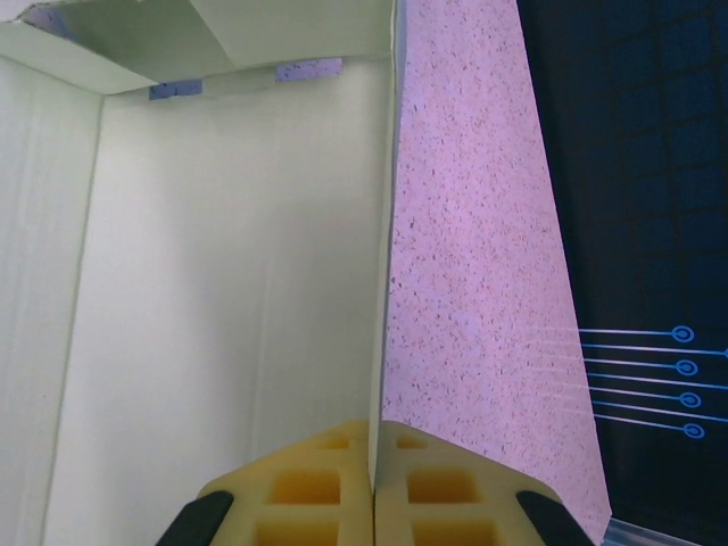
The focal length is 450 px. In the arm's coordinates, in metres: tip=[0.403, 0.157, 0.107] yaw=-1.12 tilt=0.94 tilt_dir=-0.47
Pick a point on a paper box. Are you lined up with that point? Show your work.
Paper box: at (228, 284)
Going straight down, the gripper lands at: (215, 398)
Offset right in the picture ≈ 0.004 m
Offset up in the picture ≈ 0.034 m
Picture right, in the arm's axes = (cos(yaw), sin(yaw)) = (cos(-1.12), sin(-1.12)) = (0.436, -0.900)
Picture up, in the arm's axes = (-sin(yaw), cos(yaw)) = (0.900, 0.436)
Move = offset right × picture right + offset up × picture up = 0.004 × (0.436, -0.900) + 0.034 × (0.900, 0.436) = (0.032, 0.011) m
Goal = tip + move = (0.403, 0.157) + (0.032, 0.011) = (0.435, 0.168) m
Length of the move = √(0.032² + 0.011²) = 0.034 m
Lined up (within 0.02 m)? 0.034 ≥ 0.02, so no
